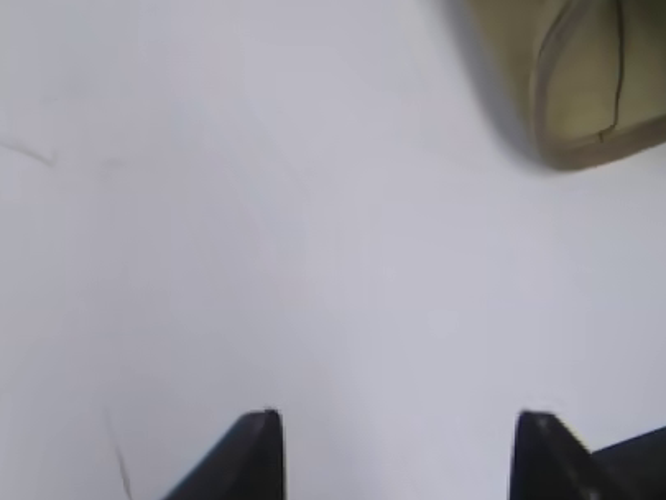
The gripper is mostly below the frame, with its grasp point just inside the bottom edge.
How far should I advance the hand so its fingertips are level with the bag at (647, 15)?

Approx. 23.5 centimetres.

Move the end effector until it points at the bag at (647, 15) — how far in each direction, sideways and vertical?

Right: 10.1 centimetres / up: 4.9 centimetres.

